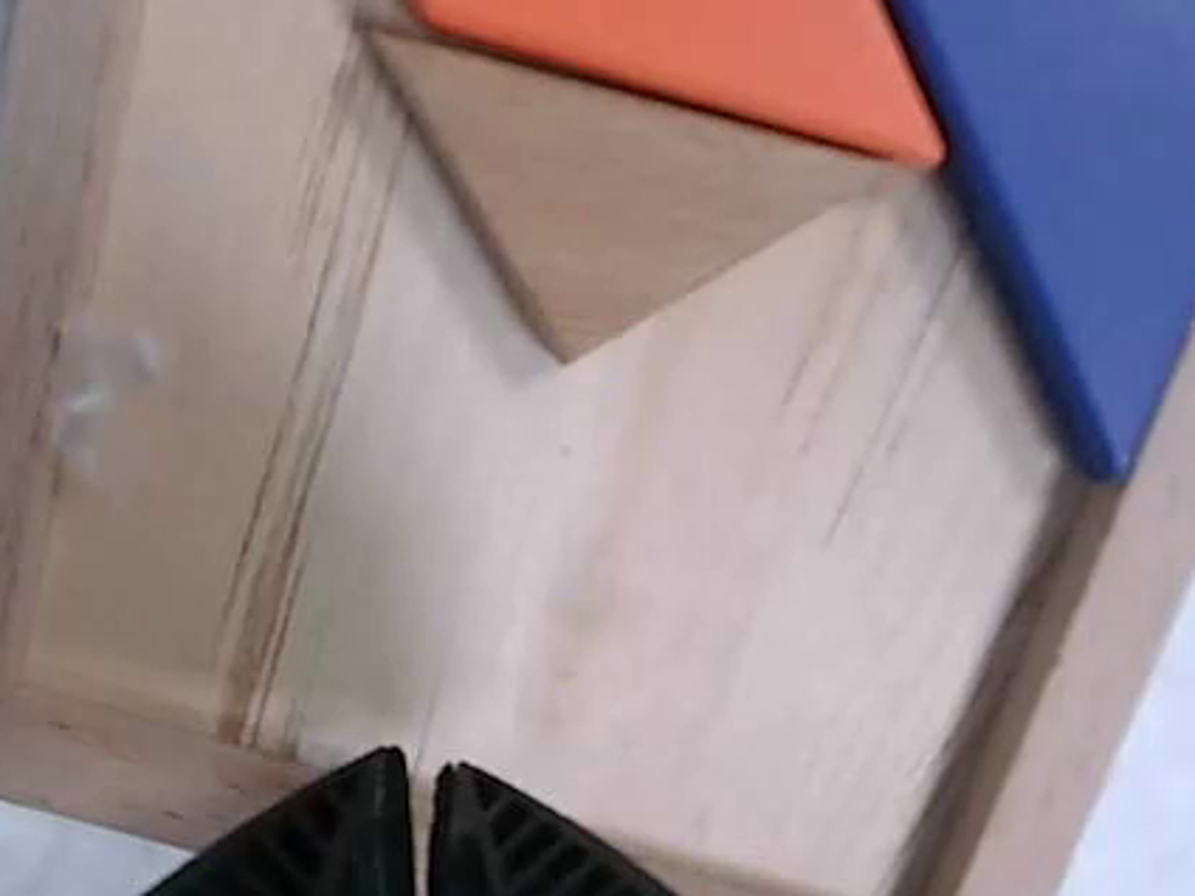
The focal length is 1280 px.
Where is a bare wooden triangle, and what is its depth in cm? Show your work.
Location: (613, 198)
Endpoints: (570, 358), (642, 100)
Apparent size = √((642 - 570)² + (358 - 100)²) = 268 px
Real size ≈ 2.6 cm
Distance = focal length · real size / apparent size = 1280 · 2.6 / 268 = 12.4 cm
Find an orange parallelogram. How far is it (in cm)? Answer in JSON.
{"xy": [641, 1], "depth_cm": 12.0}
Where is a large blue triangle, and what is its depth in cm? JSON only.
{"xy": [1123, 133], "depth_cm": 12.1}
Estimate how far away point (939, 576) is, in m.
0.14
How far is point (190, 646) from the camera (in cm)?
14.6
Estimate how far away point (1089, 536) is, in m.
0.14
